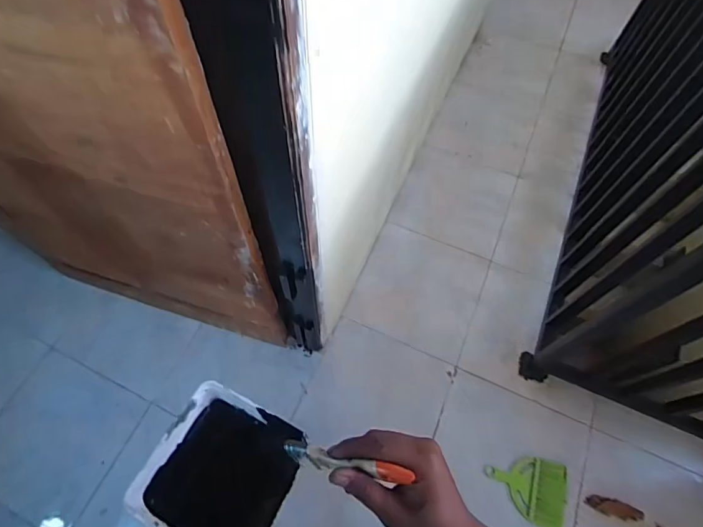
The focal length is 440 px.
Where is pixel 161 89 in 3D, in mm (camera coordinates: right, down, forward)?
(-213, -195, 473)

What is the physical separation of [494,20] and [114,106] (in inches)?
78.46

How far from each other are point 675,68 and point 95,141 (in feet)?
4.405

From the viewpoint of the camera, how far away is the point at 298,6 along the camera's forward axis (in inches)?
15.71

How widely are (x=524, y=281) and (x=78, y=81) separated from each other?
4.443 ft

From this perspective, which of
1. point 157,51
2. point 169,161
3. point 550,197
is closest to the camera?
point 157,51

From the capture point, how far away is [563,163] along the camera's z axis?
171.6 cm

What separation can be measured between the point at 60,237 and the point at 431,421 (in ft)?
3.751

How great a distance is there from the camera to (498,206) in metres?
1.611

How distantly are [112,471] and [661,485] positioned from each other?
57.79 inches

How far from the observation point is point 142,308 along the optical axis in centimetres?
139.3

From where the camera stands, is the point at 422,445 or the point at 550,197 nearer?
the point at 422,445

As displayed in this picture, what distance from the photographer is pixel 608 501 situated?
4.067 feet

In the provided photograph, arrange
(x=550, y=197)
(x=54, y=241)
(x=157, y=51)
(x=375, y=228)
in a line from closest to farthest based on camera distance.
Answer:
(x=157, y=51), (x=54, y=241), (x=375, y=228), (x=550, y=197)

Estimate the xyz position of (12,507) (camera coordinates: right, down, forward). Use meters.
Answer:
(-0.913, 0.655, 1.169)

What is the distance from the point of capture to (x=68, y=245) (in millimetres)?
1132

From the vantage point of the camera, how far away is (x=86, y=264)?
4.031 ft

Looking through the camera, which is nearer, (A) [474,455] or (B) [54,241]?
(B) [54,241]

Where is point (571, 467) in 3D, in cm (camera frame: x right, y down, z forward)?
(58.7, 54.6, 127.9)

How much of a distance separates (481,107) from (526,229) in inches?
29.74

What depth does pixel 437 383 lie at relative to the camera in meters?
1.365

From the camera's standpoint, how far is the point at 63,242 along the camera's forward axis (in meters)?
1.126

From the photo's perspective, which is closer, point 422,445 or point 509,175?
point 422,445
